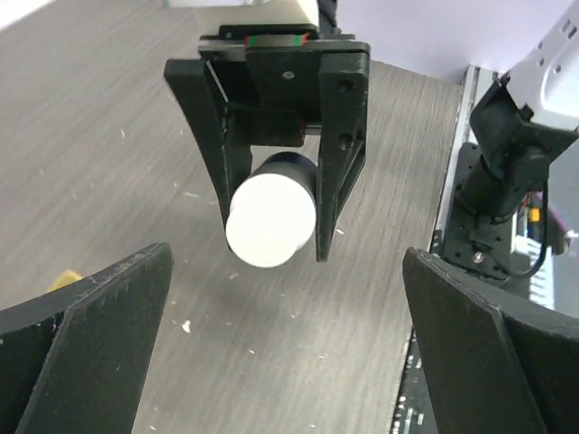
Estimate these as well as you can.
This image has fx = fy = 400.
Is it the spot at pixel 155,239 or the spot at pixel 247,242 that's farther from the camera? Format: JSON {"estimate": "spot at pixel 155,239"}
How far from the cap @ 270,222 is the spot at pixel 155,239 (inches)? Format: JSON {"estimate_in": 10}
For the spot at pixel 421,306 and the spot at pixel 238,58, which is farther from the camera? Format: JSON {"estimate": "spot at pixel 238,58"}
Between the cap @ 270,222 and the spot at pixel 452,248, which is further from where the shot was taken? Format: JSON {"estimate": "spot at pixel 452,248"}
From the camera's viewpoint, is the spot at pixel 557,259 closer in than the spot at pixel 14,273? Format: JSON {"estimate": false}
